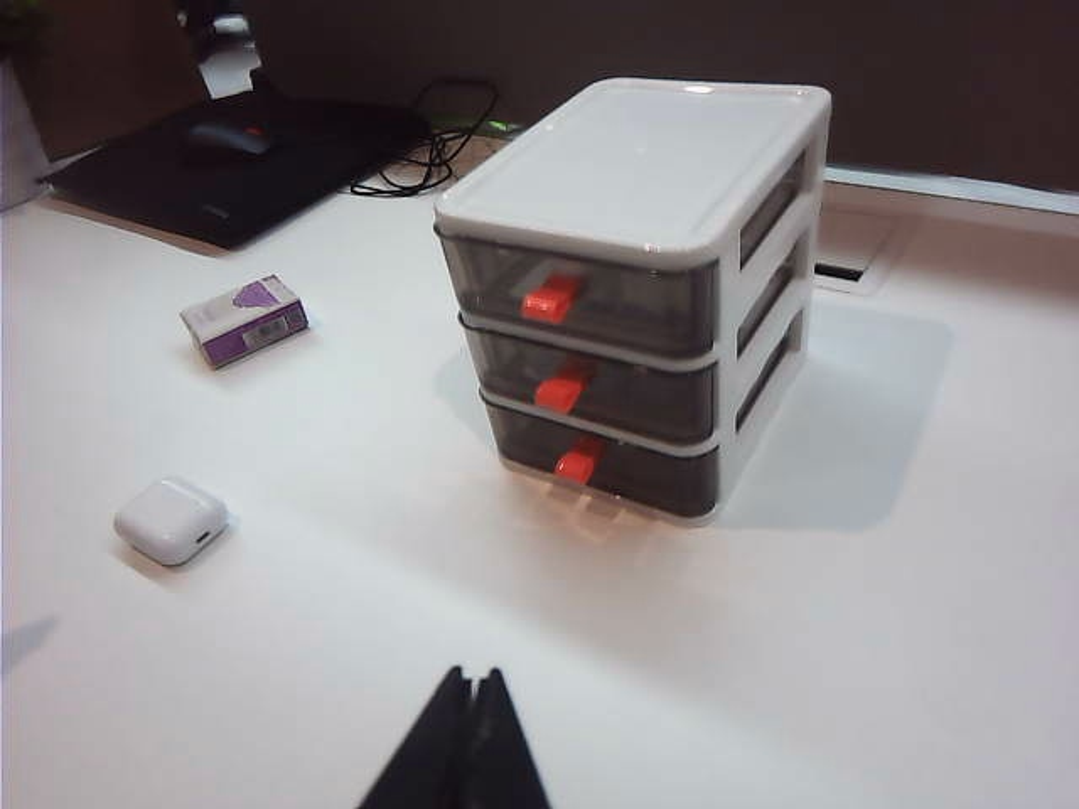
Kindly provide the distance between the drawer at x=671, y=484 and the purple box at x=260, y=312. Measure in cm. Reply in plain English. The estimated distance from the purple box at x=260, y=312 to the drawer at x=671, y=484 is 34.1 centimeters.
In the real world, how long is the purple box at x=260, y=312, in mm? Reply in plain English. The actual length of the purple box at x=260, y=312 is close to 76 millimeters.
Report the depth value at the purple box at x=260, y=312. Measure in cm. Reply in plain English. From where the picture was taken, the purple box at x=260, y=312 is about 55.5 centimeters away.
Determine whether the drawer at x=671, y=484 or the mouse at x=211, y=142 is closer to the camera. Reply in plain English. In this photo, of the drawer at x=671, y=484 and the mouse at x=211, y=142, the one closer to the camera is the drawer.
